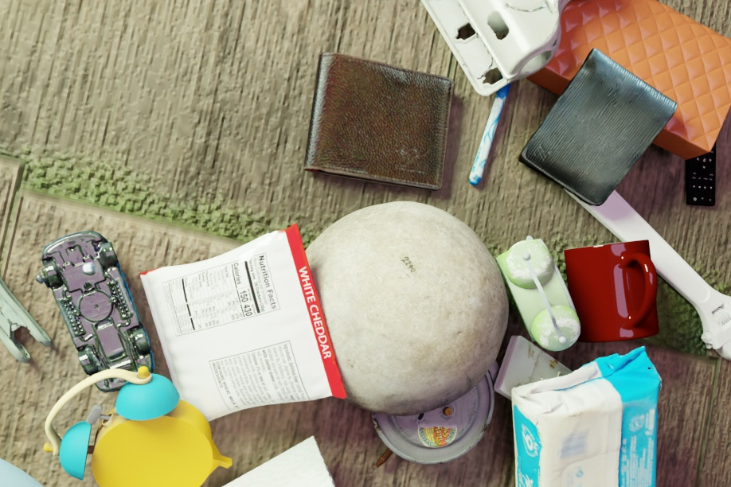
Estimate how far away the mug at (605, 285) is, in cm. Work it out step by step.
Opposite edges: (612, 243), (612, 341)
Physical span ≈ 8.5 cm
Span in pixels = 341 - 243 = 98 px
Focal length ≈ 730 px
Depth = focal length · physical span / span in pixels = 730 · 8.5 / 98 = 63.3 cm
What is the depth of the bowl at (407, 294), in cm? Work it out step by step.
Opposite edges: (385, 202), (444, 405)
Physical span ≈ 16.2 cm
Span in pixels = √((444 - 385)² + (405 - 202)²) = 211 px
Depth = focal length · physical span / span in pixels = 730 · 16.2 / 211 = 56.0 cm
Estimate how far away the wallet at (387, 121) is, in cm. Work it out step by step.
Opposite edges: (311, 110), (448, 129)
Physical span ≈ 11.6 cm
Span in pixels = √((448 - 311)² + (129 - 110)²) = 138 px
Depth = focal length · physical span / span in pixels = 730 · 11.6 / 138 = 61.4 cm
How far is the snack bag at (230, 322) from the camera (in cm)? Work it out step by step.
Opposite edges: (262, 235), (311, 400)
Physical span ≈ 13.0 cm
Span in pixels = √((311 - 262)² + (400 - 235)²) = 172 px
Depth = focal length · physical span / span in pixels = 730 · 13.0 / 172 = 55.2 cm
